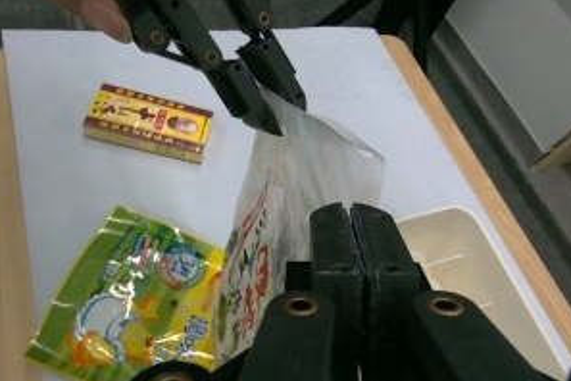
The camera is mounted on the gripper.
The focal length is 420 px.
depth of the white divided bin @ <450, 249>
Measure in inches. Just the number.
16.7

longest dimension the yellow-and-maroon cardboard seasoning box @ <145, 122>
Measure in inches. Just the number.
4.7

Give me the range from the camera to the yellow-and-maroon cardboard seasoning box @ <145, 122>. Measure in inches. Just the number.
17.1

